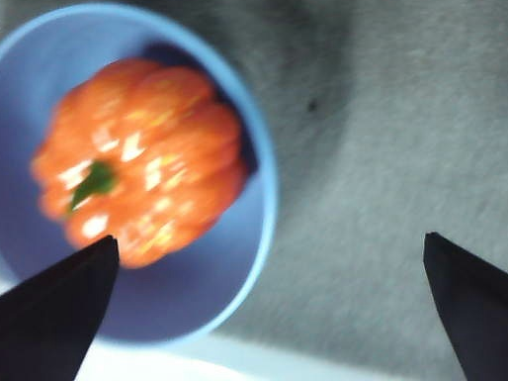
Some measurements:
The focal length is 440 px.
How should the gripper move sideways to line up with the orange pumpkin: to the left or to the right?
Left
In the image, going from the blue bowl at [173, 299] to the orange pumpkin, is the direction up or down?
Up
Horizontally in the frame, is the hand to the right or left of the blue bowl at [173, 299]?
Right
